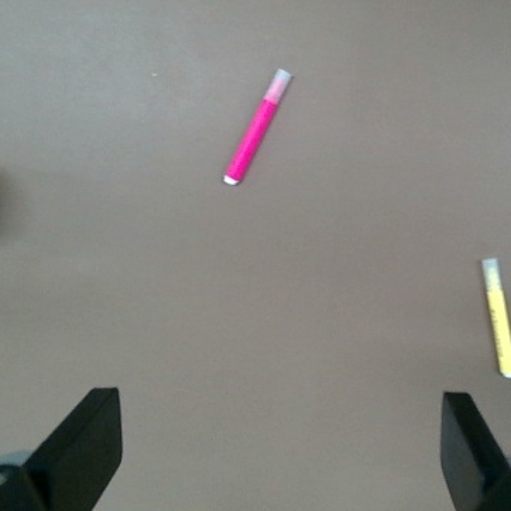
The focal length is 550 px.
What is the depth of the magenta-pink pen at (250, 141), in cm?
59.0
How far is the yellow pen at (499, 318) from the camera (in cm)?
60.9
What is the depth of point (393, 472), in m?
0.62
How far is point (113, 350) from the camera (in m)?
0.62
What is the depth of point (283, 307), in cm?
60.7
